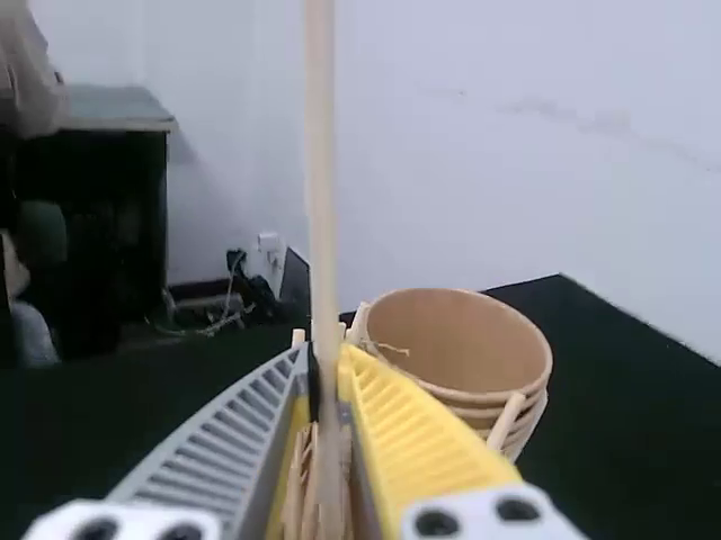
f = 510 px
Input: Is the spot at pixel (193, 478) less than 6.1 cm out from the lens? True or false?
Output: False.
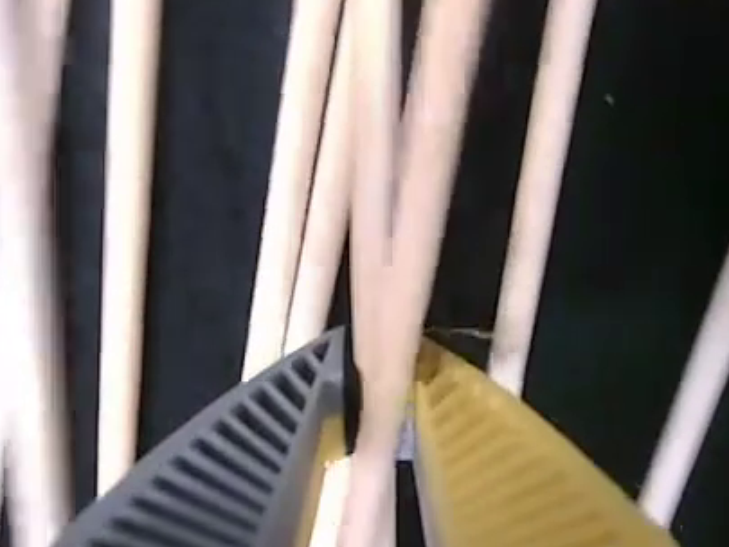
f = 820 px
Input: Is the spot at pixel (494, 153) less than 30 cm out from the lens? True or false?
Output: True.
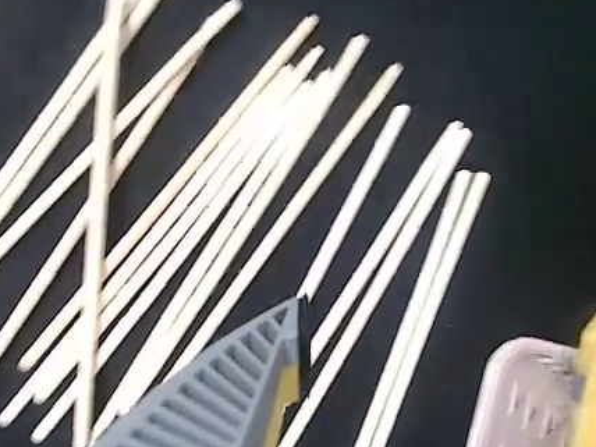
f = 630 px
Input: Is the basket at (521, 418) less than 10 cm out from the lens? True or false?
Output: False.
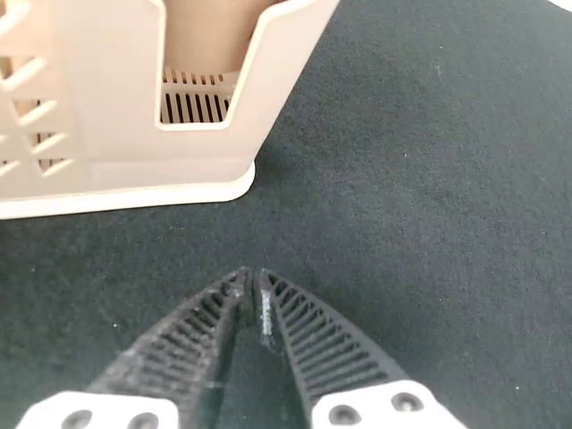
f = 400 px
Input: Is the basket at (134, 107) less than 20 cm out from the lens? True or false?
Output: True.
